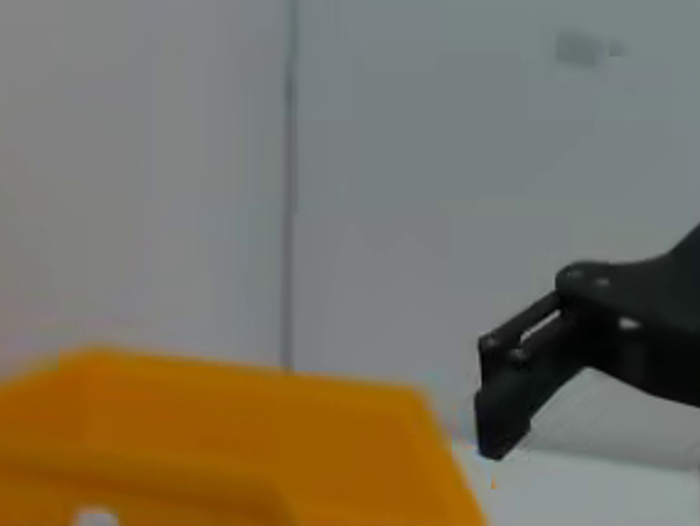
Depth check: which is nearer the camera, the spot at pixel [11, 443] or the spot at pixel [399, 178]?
the spot at pixel [11, 443]

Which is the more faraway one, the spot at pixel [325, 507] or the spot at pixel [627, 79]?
the spot at pixel [627, 79]

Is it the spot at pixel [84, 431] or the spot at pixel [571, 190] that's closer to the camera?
the spot at pixel [84, 431]

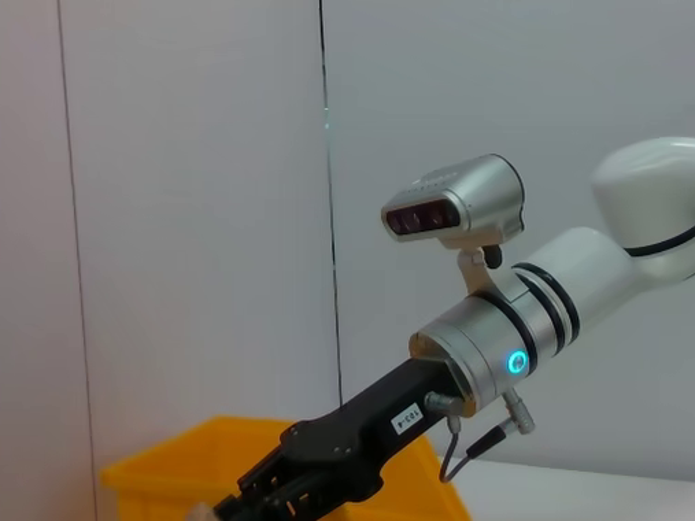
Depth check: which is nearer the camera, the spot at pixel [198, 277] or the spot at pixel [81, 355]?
the spot at pixel [81, 355]

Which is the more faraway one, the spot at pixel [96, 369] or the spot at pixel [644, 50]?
the spot at pixel [644, 50]

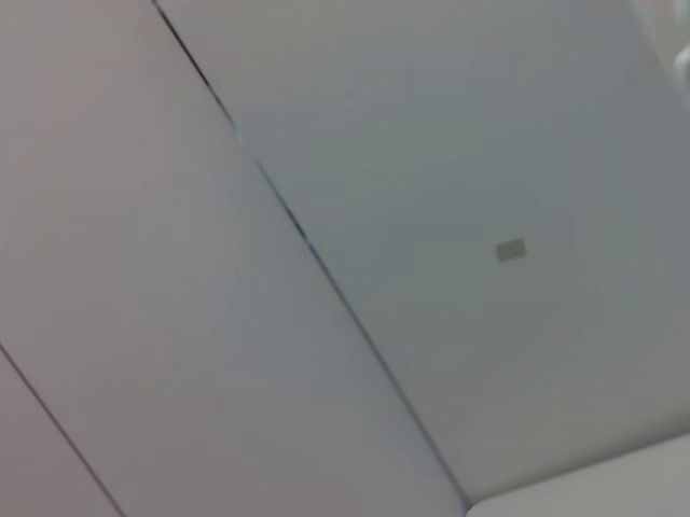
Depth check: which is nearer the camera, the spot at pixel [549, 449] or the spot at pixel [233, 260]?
the spot at pixel [233, 260]

